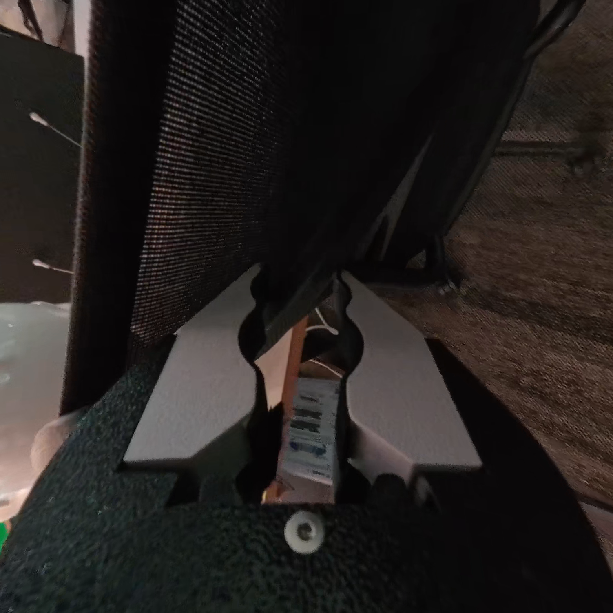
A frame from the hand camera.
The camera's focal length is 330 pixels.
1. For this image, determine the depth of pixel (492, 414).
Around 7.4 centimetres
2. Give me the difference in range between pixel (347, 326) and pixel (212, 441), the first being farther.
Around 3.7 centimetres
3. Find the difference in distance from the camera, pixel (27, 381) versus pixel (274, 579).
Around 27.2 centimetres
